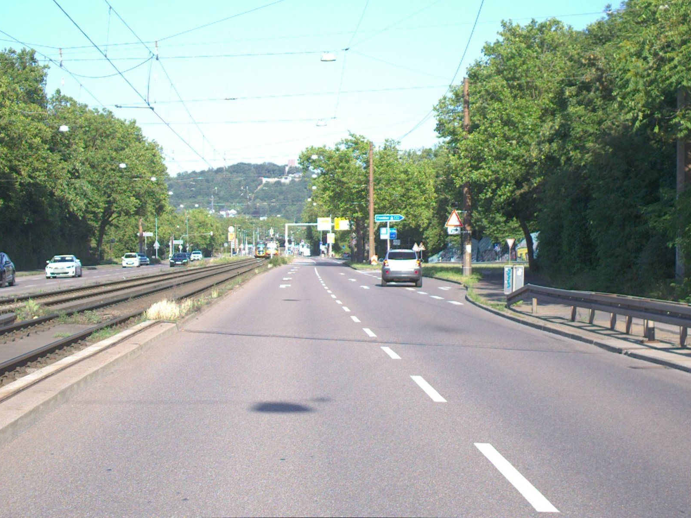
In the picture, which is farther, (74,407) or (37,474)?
(74,407)

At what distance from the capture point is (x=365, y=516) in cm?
823

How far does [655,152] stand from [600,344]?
17.8m

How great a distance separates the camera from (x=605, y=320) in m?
29.4

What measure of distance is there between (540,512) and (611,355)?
14534 millimetres

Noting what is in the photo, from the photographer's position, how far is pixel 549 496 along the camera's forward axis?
918 centimetres

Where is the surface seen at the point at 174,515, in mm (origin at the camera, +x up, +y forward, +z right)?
(-1410, 8161, -943)

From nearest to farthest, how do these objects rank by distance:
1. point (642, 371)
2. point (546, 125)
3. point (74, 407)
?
point (74, 407) < point (642, 371) < point (546, 125)

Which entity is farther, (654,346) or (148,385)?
(654,346)

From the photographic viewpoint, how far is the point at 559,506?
8.75m

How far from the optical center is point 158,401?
14.0 metres

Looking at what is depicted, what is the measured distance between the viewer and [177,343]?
22506mm

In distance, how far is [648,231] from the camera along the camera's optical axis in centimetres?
4136

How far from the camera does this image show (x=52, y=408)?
12.2 m

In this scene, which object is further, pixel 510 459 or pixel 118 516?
pixel 510 459

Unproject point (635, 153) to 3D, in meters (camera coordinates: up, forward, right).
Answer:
(2.94, 41.37, 8.08)

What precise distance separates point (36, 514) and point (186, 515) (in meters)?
0.83

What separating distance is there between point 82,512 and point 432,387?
26.9 feet

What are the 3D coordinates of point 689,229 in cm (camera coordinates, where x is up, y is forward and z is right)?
(70, 3551, 821)

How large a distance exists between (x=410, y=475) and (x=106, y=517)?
2.48m

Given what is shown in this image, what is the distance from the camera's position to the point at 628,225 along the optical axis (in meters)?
42.0

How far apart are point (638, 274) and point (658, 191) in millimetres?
2544

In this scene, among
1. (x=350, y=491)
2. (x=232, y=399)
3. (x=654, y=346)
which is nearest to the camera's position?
(x=350, y=491)
